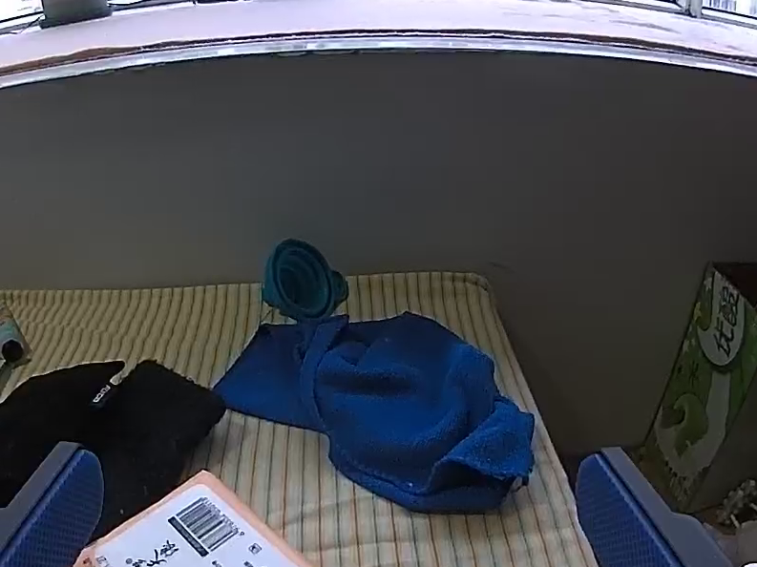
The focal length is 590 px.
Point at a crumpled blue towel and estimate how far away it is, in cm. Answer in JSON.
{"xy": [401, 410], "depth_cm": 33.1}
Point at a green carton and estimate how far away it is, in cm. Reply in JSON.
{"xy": [745, 371], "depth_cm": 43.8}
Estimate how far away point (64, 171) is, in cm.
43.4
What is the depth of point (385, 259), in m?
0.48
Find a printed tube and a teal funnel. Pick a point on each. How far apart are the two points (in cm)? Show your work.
Printed tube: at (0, 335), depth ~ 40.8 cm
Teal funnel: at (305, 273), depth ~ 45.1 cm
Difference in the image plane ~ 24.5 cm
Depth difference = 45.1 - 40.8 = 4.3 cm
Distance = sqrt(difference in the image plane**2 + depth difference**2) = sqrt(24.5**2 + 4.3**2) = 24.9 cm
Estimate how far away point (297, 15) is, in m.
0.57
